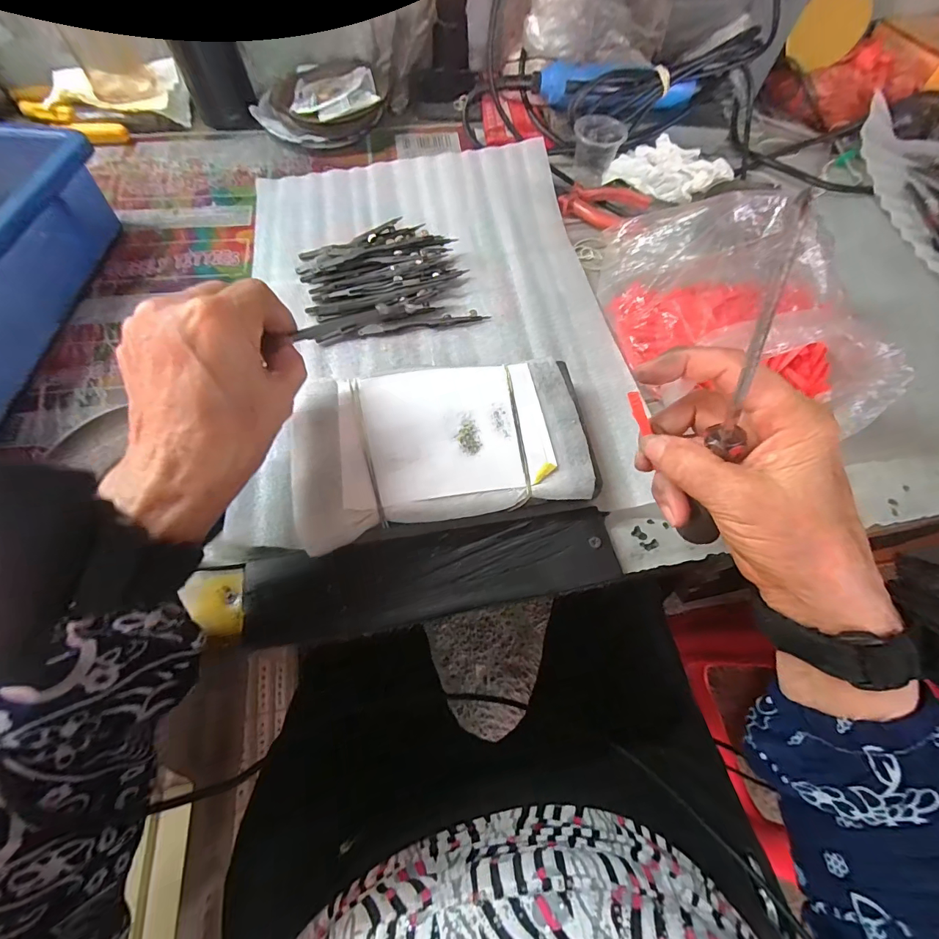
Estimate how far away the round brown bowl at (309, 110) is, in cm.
46.5
